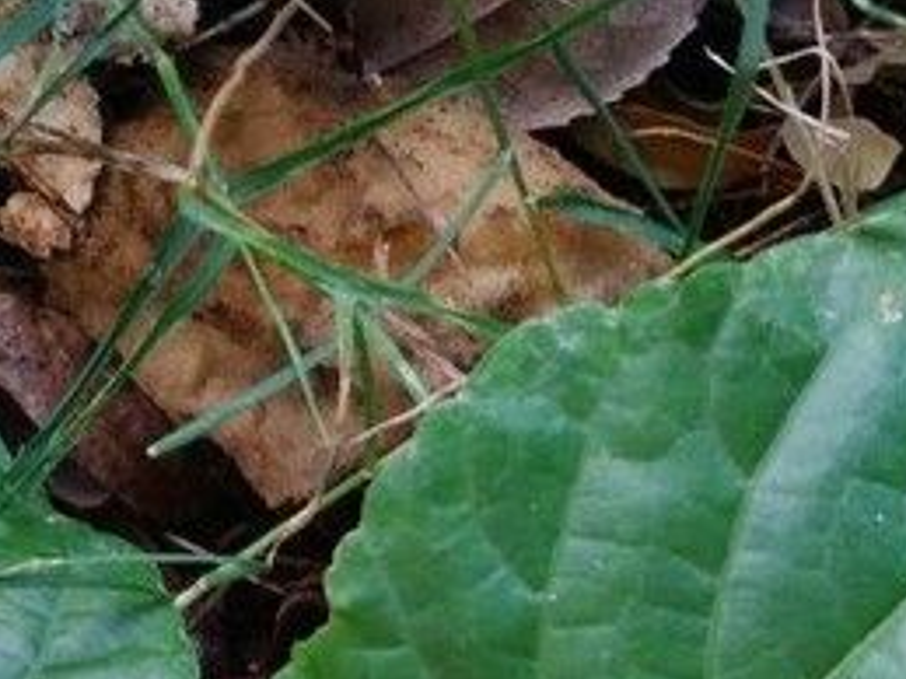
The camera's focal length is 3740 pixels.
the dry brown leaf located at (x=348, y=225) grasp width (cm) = 3.5
